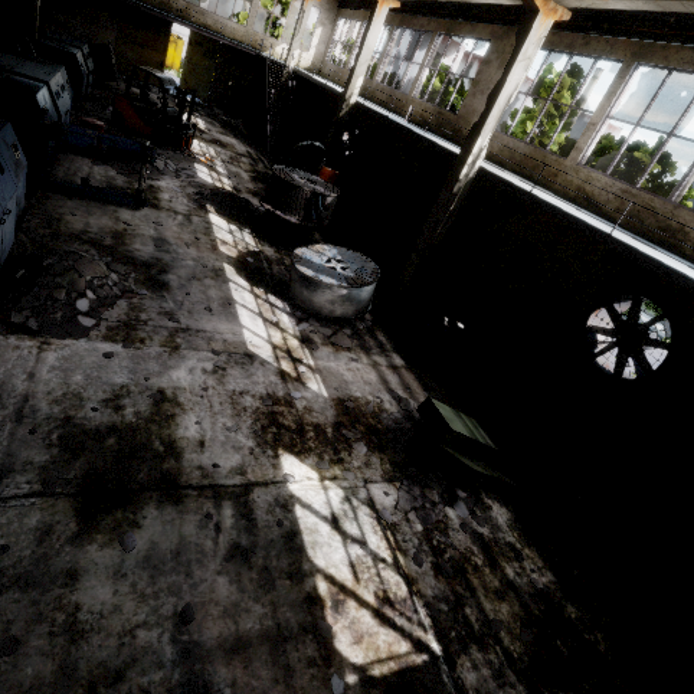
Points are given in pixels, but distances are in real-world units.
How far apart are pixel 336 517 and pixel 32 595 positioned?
3251 mm

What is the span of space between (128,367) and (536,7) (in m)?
11.2

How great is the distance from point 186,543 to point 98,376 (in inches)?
111

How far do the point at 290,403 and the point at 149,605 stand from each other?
3.54m

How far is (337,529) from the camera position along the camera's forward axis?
19.8ft

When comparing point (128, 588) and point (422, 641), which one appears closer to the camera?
point (128, 588)

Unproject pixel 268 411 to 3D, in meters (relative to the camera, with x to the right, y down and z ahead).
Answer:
(-1.23, 0.96, 7.30)

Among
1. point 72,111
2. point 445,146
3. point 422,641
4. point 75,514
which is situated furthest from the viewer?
point 72,111

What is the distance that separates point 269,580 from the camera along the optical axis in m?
5.18

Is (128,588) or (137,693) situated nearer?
(137,693)

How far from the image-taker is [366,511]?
644 centimetres

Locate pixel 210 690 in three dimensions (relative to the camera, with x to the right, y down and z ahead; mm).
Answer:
(-1171, 2907, 4240)

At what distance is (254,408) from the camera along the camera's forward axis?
7227mm

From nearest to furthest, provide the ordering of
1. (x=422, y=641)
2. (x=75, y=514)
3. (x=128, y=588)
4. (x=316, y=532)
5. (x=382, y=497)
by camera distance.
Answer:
(x=128, y=588) → (x=75, y=514) → (x=422, y=641) → (x=316, y=532) → (x=382, y=497)

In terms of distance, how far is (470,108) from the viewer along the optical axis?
15.9m

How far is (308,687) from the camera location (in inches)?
179

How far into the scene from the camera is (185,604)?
15.4 ft

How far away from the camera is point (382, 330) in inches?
434

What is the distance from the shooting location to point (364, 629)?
517 centimetres

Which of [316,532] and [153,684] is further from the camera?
[316,532]

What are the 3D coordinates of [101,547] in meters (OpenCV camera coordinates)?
(-2.46, 1.97, 4.79)

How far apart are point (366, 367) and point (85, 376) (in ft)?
16.4

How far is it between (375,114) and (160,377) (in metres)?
14.3
